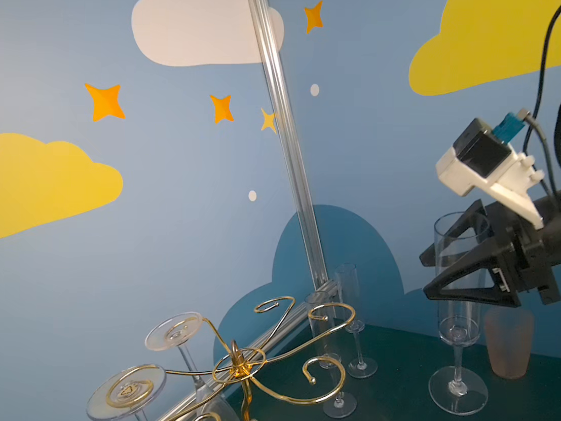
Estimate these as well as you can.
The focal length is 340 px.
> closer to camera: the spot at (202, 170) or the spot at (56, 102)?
the spot at (56, 102)
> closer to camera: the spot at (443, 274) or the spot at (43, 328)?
the spot at (443, 274)
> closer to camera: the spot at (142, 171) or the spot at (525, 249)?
the spot at (525, 249)
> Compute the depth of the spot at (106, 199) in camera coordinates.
60.2 centimetres
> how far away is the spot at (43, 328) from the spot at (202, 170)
38.9 centimetres
